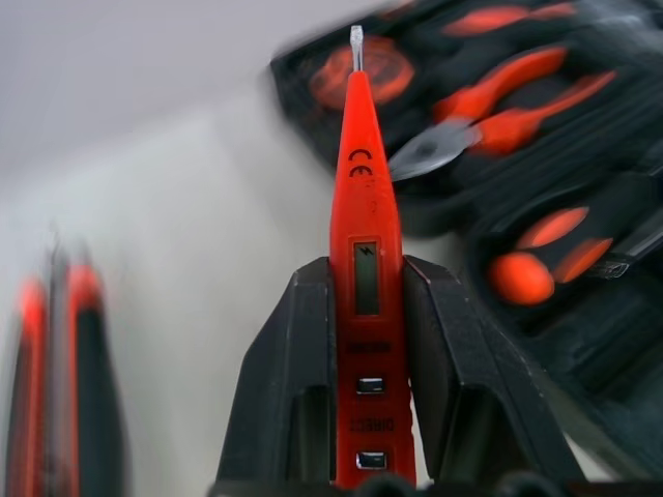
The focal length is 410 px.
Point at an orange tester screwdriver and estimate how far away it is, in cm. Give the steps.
Location: (366, 260)
Endpoints: (329, 257), (401, 255)
Span in pixels = sqrt((401 - 329)^2 + (257 - 255)^2) = 72 px
Real span ≈ 1.5 cm
Distance = focal length * real span / span in pixels = 410 * 1.5 / 72 = 8.5 cm
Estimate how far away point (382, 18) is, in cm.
23.3
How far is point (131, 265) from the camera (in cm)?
16.9
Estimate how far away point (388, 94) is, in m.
0.195
